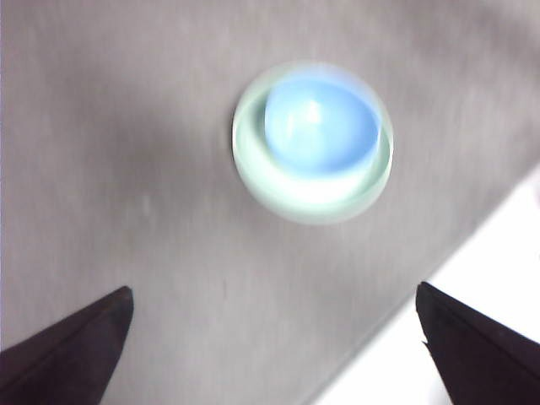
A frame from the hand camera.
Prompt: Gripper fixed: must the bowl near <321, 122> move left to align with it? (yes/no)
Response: Yes.

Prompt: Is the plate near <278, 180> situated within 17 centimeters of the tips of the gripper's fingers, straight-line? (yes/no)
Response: No.

